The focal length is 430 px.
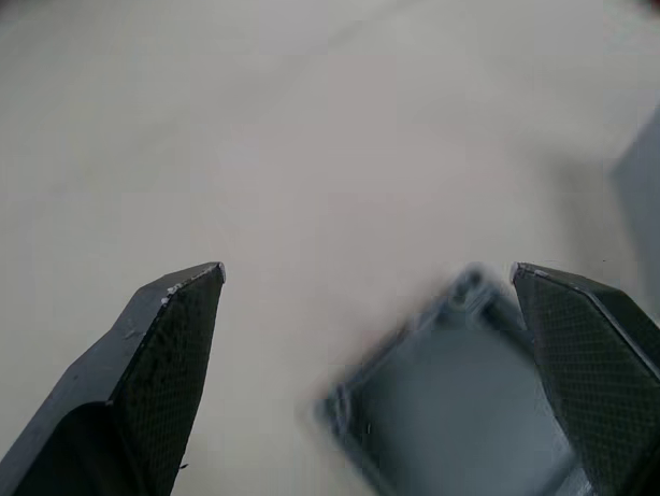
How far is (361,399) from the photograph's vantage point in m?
0.150

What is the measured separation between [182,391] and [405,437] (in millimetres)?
94

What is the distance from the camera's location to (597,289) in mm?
74

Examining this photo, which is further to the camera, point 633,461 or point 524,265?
point 524,265

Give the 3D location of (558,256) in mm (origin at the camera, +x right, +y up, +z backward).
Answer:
(92, -3, -170)

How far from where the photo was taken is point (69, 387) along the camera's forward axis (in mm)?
58

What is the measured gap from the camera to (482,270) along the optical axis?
6.71 inches

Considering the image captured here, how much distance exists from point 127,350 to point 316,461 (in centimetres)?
9.9

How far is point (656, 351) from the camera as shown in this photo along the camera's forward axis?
0.061 metres

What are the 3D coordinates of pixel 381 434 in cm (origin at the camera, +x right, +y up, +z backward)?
(1.7, -6.3, -14.4)

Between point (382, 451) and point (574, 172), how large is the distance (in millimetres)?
145

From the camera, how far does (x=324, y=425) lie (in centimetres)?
14.6

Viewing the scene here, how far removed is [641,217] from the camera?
17.1 cm

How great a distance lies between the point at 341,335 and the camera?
16.2cm

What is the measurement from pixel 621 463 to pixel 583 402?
0.011m

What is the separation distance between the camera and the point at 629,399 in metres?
0.061

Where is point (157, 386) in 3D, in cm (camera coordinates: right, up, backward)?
(-2.7, -2.1, -6.5)

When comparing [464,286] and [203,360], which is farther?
[464,286]

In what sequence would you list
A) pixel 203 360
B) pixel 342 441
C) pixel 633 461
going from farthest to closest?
pixel 342 441
pixel 203 360
pixel 633 461

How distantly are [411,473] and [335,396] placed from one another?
0.113 feet

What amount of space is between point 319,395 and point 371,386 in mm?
19

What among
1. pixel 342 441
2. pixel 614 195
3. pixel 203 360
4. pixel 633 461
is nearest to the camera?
pixel 633 461

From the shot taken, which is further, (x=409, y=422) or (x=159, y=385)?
(x=409, y=422)
